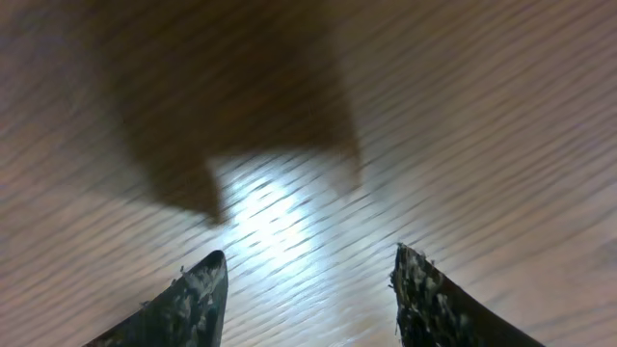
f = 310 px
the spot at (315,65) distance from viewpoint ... 9.3 cm
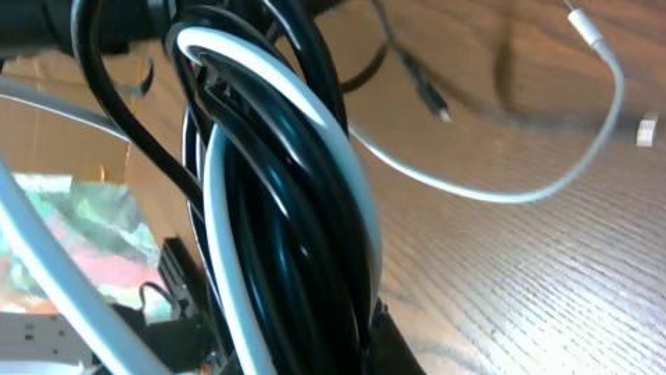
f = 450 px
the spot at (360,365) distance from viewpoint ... 6.7 cm
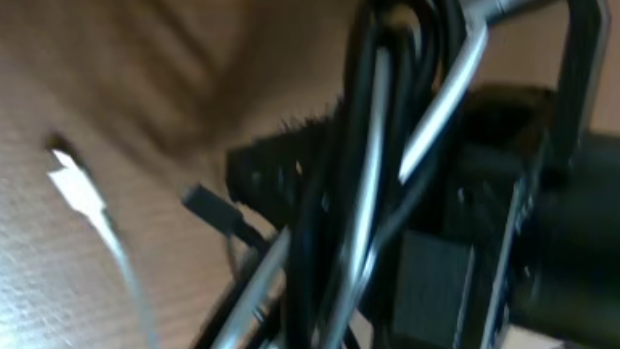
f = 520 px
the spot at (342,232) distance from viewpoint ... 11.1 cm
